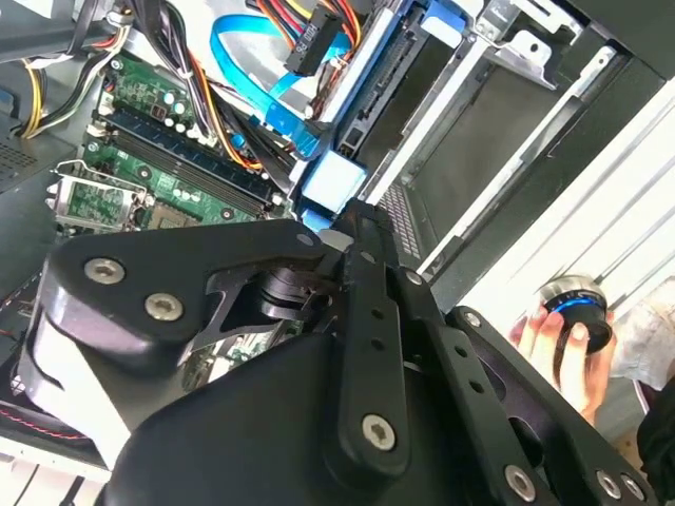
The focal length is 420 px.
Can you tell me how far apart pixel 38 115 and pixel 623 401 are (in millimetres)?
2104

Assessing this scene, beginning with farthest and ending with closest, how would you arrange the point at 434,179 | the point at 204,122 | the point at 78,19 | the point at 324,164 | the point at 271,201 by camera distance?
the point at 271,201
the point at 434,179
the point at 204,122
the point at 78,19
the point at 324,164

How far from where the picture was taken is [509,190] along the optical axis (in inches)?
7.28

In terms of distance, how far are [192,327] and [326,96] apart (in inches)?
7.97

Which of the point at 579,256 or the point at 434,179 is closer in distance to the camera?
the point at 434,179

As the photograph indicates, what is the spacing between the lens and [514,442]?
0.074 meters

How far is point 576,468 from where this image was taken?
8.2cm

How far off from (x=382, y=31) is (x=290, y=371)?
0.153m

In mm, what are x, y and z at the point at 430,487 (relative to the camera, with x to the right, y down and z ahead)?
(15, 38, 66)

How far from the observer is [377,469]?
0.057 meters

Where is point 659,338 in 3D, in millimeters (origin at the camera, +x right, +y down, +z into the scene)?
(520, 141, 663)

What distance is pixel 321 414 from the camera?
0.226 ft

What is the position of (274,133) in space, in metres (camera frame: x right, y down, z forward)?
(-0.043, -0.084, 0.298)

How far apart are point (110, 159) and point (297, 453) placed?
34.6 centimetres

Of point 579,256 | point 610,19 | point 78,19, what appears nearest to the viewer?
point 610,19

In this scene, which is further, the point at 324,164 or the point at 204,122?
the point at 204,122

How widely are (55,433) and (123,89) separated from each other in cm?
25.6

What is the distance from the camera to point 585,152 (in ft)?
0.563

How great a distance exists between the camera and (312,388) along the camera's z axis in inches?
2.89

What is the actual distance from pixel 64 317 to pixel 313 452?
0.043 m

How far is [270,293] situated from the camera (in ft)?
0.353

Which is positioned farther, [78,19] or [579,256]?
[579,256]

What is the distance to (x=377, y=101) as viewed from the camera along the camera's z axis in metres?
0.184
